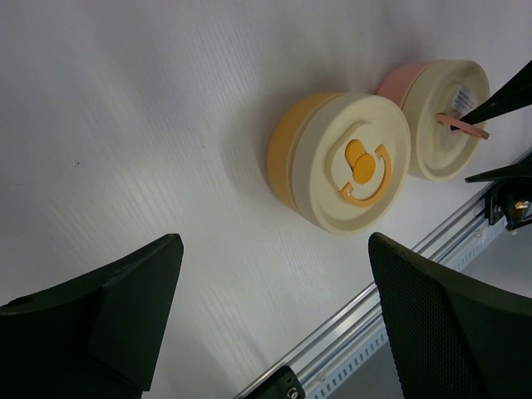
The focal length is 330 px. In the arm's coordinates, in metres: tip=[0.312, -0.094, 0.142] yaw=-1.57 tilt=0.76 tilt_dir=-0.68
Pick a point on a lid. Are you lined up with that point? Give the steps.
Lid: pixel (352, 157)
Where the gripper would land if it went straight down: (190, 182)
Error right in the picture ~ 0.108 m
Error up in the picture ~ 0.019 m
Picture right, in the arm's axes = (cos(yaw), sin(yaw)) = (cos(-1.57), sin(-1.57)) = (0.001, -1.000)
Picture up, in the arm's axes = (-sin(yaw), cos(yaw)) = (1.000, 0.001)
Move = error right * picture right + error up * picture up = 0.108 * (0.001, -1.000) + 0.019 * (1.000, 0.001) = (0.019, -0.108) m
New position = tip + move = (0.312, -0.094) + (0.019, -0.108) = (0.331, -0.202) m
Distance to move = sqrt(0.019**2 + (-0.108)**2) = 0.110 m
Lined up (within 0.02 m)? 0.110 >= 0.02, so no
